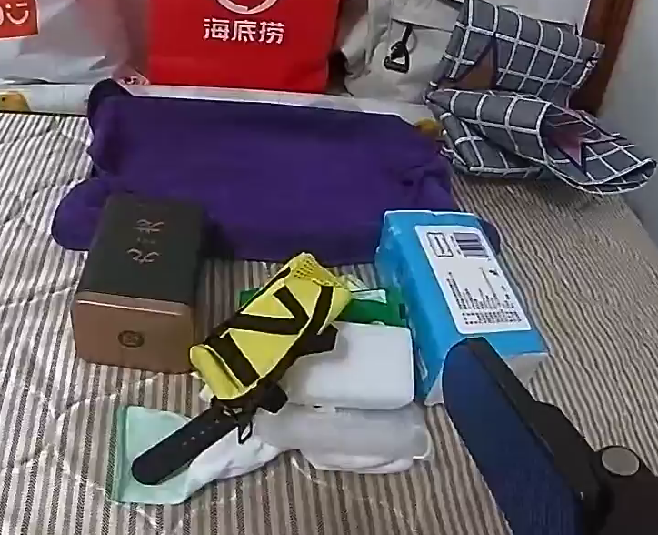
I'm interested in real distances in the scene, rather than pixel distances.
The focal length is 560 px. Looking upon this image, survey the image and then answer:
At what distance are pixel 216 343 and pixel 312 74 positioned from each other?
437 mm

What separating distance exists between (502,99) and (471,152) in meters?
0.07

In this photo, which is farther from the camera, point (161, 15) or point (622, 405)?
point (161, 15)

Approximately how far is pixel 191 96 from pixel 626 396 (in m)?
0.54

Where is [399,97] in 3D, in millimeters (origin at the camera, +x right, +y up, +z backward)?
(96, 214, -695)

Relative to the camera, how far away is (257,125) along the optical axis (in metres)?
0.60

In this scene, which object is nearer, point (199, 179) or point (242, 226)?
point (242, 226)

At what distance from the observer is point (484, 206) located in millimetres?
610

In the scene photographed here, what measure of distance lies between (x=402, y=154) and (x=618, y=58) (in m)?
0.53

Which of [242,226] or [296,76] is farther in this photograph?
[296,76]

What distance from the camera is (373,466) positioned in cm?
34.4

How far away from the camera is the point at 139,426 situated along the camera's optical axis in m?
0.34

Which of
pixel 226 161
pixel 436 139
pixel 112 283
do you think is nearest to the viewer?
pixel 112 283

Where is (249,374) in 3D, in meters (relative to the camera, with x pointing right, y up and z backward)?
(-0.044, -0.063, -0.319)

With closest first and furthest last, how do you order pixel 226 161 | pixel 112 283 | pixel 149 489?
pixel 149 489 < pixel 112 283 < pixel 226 161

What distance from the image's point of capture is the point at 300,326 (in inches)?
12.60

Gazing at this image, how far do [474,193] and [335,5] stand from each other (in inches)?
10.85

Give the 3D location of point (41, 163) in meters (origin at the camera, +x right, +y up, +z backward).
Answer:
(-0.291, 0.102, -0.506)

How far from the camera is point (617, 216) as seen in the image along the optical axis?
666 millimetres

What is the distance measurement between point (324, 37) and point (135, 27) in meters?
0.26

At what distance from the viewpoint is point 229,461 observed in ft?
1.05

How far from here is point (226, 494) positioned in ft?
1.06

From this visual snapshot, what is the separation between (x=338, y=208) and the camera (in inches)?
21.23
